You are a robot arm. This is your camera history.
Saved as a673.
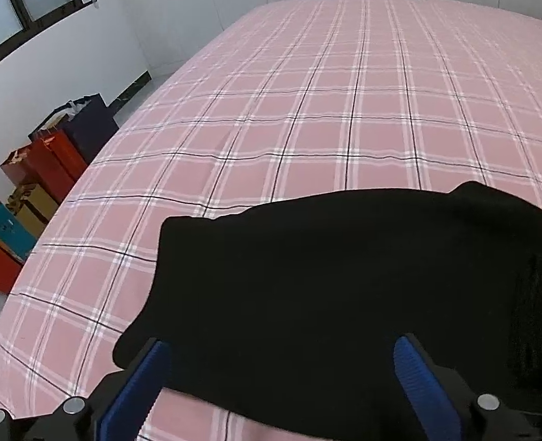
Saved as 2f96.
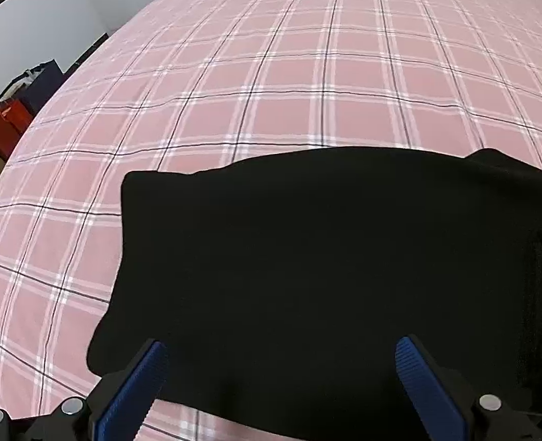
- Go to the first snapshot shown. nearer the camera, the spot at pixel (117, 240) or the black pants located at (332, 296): the black pants located at (332, 296)
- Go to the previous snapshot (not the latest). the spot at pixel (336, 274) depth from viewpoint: 27.2 cm
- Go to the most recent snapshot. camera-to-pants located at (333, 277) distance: 21.5 cm
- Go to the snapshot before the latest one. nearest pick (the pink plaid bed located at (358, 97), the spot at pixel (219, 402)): the spot at pixel (219, 402)
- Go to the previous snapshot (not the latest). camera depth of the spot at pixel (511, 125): 36.8 cm
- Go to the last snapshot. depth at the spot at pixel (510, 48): 37.6 cm
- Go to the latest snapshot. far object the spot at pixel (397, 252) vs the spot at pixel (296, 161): the spot at pixel (296, 161)
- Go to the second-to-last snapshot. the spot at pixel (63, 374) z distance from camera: 26.5 cm
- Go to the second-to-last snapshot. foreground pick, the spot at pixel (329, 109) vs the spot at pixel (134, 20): the spot at pixel (329, 109)
